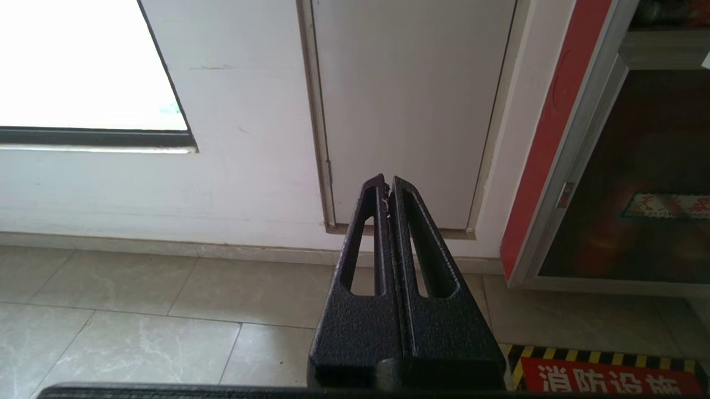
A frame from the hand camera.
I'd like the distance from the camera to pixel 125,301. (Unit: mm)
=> Close to 1438mm.
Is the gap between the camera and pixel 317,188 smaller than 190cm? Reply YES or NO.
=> YES
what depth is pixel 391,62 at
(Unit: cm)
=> Looks like 98.4cm.
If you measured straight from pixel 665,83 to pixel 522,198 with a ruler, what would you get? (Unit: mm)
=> About 465mm apart.
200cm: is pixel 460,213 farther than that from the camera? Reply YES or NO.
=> NO
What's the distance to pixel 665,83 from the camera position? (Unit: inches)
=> 29.1in.
